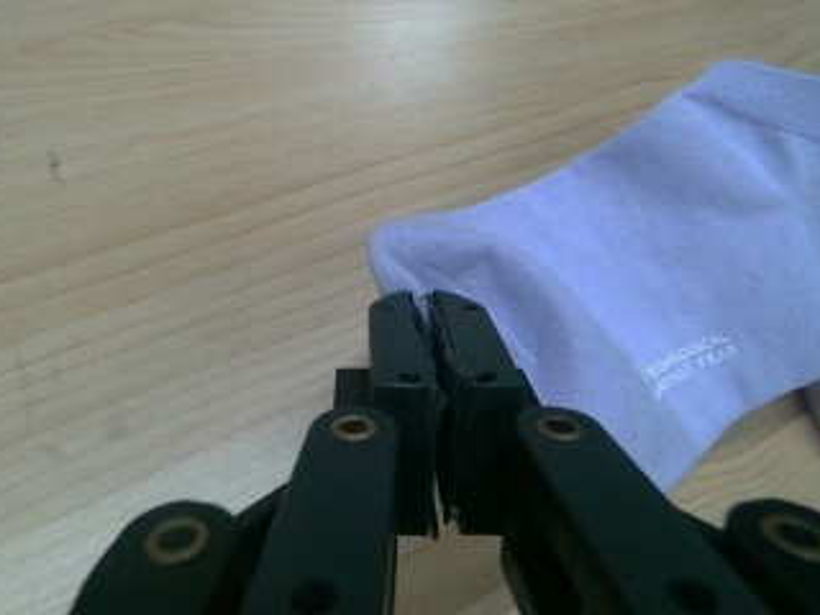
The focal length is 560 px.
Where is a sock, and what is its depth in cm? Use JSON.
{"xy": [682, 272], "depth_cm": 15.3}
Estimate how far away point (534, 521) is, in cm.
7.1
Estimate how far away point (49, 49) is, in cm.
21.8
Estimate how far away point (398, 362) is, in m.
0.085
